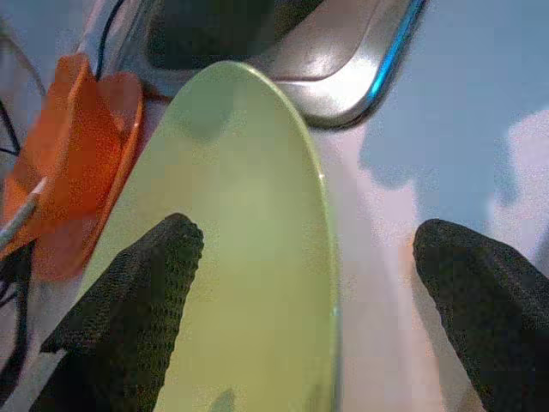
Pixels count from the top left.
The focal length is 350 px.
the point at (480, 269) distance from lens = 0.071 meters
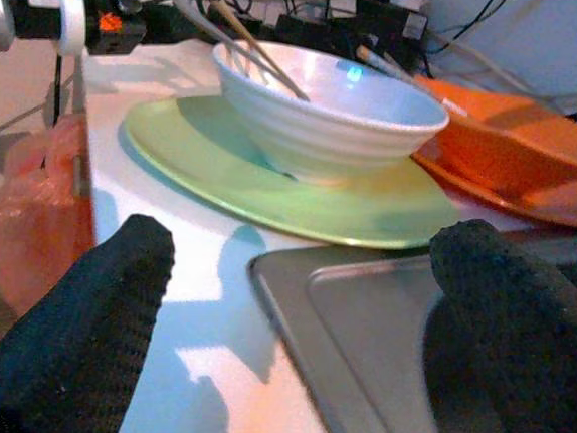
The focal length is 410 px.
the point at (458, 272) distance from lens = 0.091 meters
